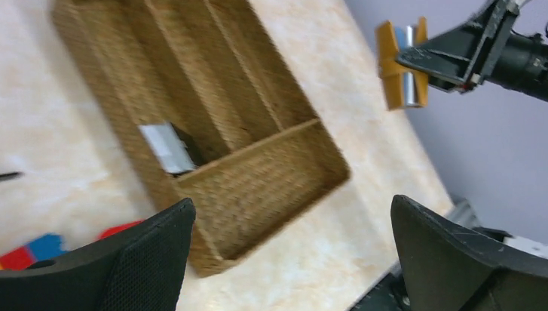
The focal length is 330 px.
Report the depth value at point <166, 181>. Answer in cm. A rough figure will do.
32 cm
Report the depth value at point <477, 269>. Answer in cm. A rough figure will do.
7 cm
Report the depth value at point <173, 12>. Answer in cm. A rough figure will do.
48 cm
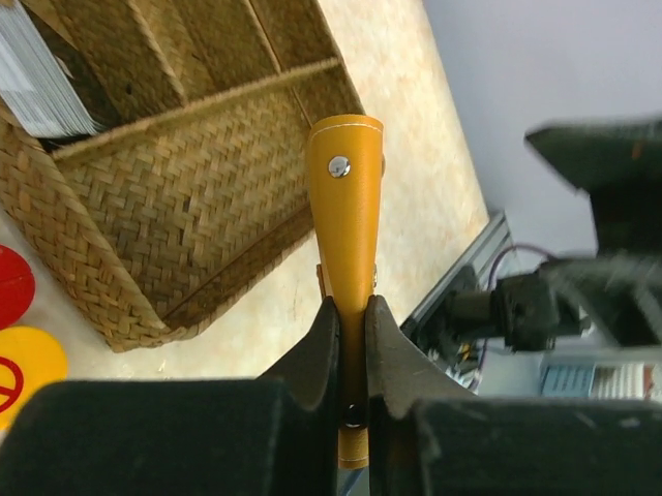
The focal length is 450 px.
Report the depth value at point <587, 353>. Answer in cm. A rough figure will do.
80 cm
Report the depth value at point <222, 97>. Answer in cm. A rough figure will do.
26 cm
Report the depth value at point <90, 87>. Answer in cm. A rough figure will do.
25 cm
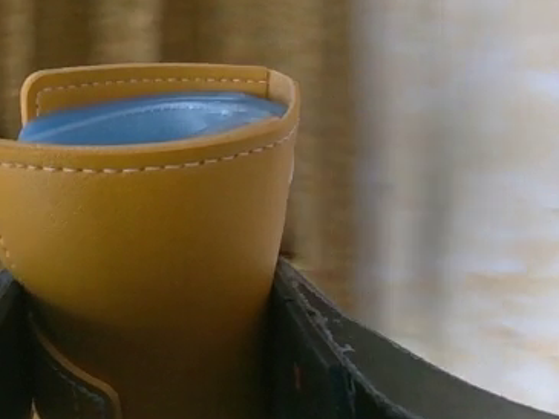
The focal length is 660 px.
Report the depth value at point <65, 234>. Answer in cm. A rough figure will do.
10 cm
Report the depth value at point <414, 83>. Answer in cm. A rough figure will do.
32 cm
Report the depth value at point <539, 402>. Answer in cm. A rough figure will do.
30 cm
